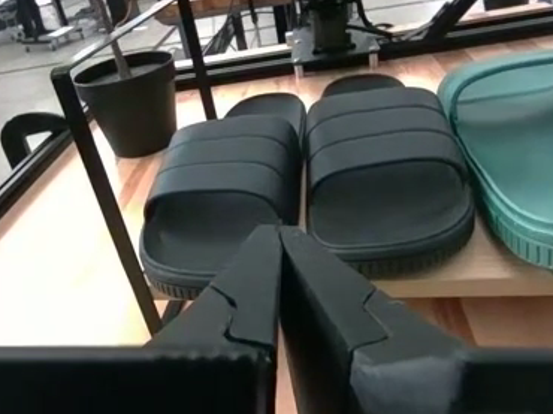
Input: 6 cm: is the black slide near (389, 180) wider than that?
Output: yes
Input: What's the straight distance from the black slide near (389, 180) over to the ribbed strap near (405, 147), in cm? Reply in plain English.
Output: Straight-line distance, the black slide near (389, 180) to the ribbed strap near (405, 147): 2.2 cm.
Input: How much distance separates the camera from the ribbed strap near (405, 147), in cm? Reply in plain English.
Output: The z-distance from the camera to the ribbed strap near (405, 147) is 28.3 cm.
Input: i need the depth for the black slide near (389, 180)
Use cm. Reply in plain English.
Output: The distance from the camera to the black slide near (389, 180) is 28.0 cm.
